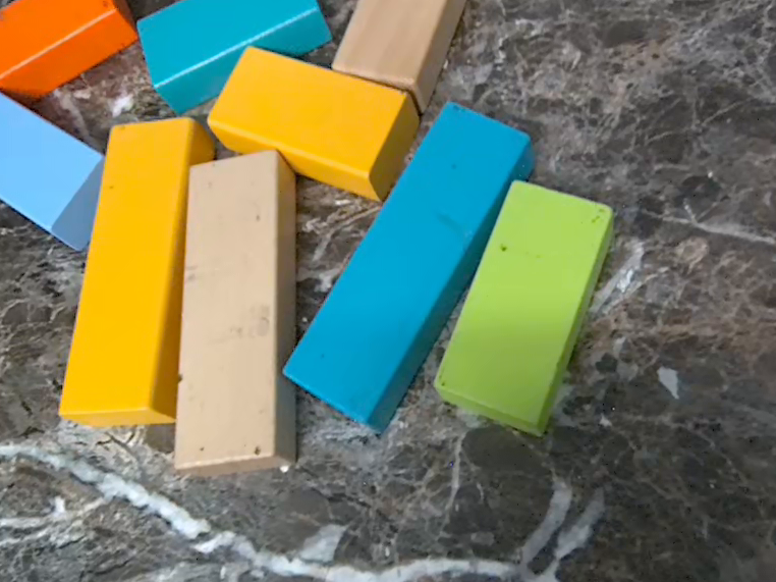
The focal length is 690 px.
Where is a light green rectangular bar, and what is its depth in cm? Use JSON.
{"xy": [524, 306], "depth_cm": 18.3}
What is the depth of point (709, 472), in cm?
17.7
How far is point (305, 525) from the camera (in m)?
0.191
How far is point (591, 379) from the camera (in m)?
0.189
